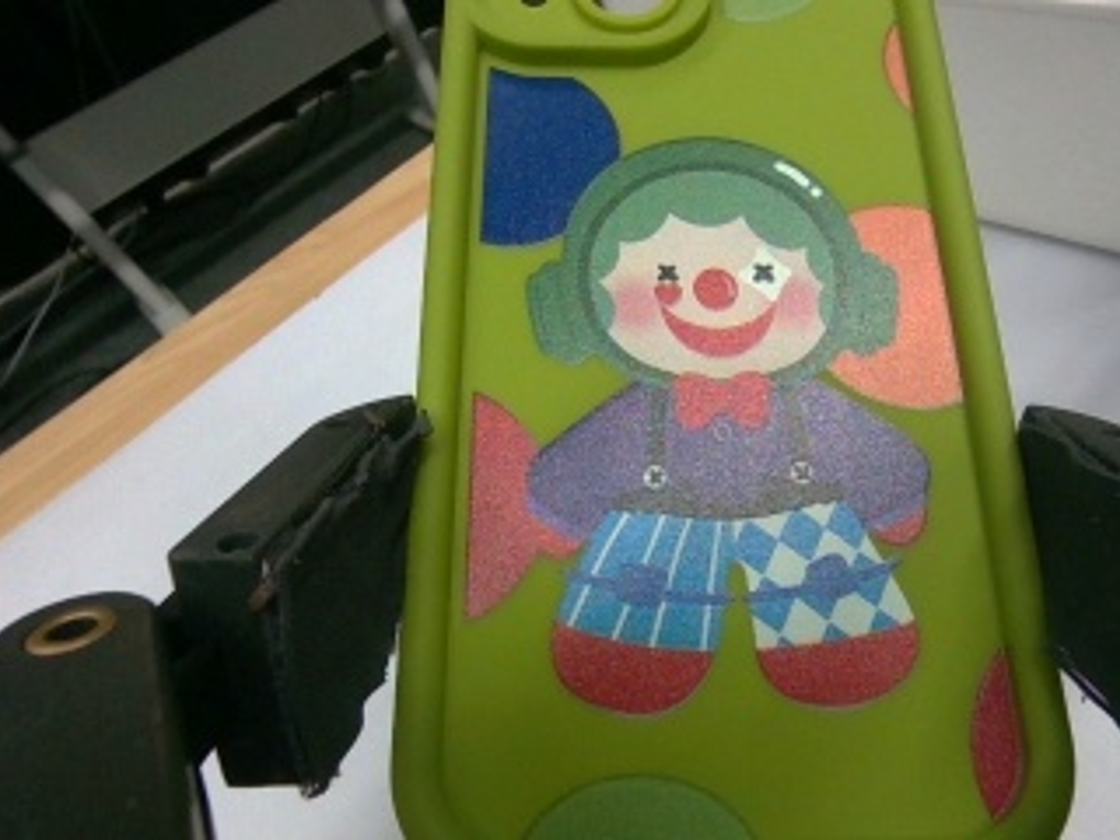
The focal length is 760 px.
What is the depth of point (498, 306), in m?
0.09
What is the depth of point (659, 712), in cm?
8.0
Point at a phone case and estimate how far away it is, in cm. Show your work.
Location: (722, 638)
Edge pixels: (435, 420), (1013, 420)
Apparent span = 1013 - 435 = 578 px
Actual span ≈ 6.8 cm
Distance from the camera = focal length · actual span / apparent span = 760 · 6.8 / 578 = 8.9 cm
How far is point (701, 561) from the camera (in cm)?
8.5
